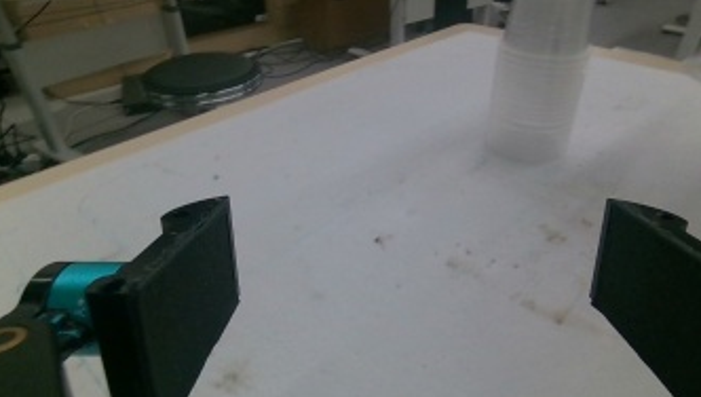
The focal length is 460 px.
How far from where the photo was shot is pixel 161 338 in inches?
2.59

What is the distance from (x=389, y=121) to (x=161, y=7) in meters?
1.751

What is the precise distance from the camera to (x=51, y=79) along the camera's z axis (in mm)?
1717

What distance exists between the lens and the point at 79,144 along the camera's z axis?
5.900 feet

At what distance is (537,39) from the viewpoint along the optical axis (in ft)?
1.086

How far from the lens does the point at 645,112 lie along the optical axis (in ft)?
1.490

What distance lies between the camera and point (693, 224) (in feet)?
0.988

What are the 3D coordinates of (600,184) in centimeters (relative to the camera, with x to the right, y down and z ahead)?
(19.5, -1.1, 34.6)

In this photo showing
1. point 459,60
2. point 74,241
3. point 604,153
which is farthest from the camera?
point 459,60

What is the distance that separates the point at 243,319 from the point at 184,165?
193 millimetres

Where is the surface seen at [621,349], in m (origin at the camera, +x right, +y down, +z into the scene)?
(0.137, 0.076, 0.221)

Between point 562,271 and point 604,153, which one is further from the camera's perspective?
point 604,153

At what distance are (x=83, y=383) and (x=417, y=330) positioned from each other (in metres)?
0.166

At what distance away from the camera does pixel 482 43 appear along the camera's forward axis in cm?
67.2

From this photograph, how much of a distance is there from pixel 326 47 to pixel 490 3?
100.6 cm

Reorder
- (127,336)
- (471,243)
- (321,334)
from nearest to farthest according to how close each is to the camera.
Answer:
(127,336) < (321,334) < (471,243)

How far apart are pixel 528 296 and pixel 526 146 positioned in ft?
0.521

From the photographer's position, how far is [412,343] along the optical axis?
23.1cm

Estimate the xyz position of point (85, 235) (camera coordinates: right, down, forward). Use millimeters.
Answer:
(-181, 26, 321)

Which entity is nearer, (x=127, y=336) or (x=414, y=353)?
(x=127, y=336)

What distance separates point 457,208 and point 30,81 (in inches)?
68.08

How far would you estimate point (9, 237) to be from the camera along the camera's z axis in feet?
1.060

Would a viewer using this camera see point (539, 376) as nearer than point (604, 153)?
Yes
